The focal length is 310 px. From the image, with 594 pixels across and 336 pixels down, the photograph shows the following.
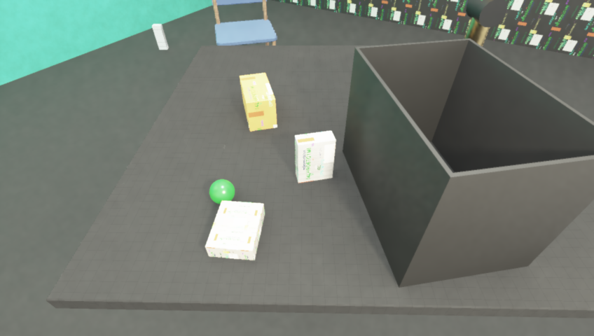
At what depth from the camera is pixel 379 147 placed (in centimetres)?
44.7

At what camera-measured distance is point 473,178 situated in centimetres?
29.1

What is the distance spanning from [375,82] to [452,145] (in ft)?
0.850

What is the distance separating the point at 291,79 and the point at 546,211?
0.678 meters

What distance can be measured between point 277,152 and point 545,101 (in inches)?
17.37

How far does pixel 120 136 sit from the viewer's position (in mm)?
2172

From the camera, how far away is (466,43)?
0.521 meters

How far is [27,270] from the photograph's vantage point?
56.52 inches

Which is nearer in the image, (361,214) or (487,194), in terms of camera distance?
(487,194)

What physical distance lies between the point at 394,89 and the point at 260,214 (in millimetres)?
325

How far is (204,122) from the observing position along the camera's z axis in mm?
731

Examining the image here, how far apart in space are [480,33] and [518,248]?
55.7cm

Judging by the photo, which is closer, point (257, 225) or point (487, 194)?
point (487, 194)

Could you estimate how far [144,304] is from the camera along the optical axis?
0.433 m

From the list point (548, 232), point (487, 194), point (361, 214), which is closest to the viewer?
point (487, 194)

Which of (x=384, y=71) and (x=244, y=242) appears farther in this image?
(x=384, y=71)

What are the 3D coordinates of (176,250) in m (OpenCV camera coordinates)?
(-0.187, 0.128, 0.483)

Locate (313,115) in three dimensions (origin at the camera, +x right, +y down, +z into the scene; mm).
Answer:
(40, -126, 748)

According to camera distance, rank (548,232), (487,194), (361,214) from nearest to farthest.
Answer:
1. (487,194)
2. (548,232)
3. (361,214)

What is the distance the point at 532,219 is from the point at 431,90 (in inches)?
11.64

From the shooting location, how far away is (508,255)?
1.385 feet

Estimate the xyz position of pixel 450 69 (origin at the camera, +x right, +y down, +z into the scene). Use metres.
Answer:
(0.272, -0.175, 0.551)

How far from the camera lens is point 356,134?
1.780ft
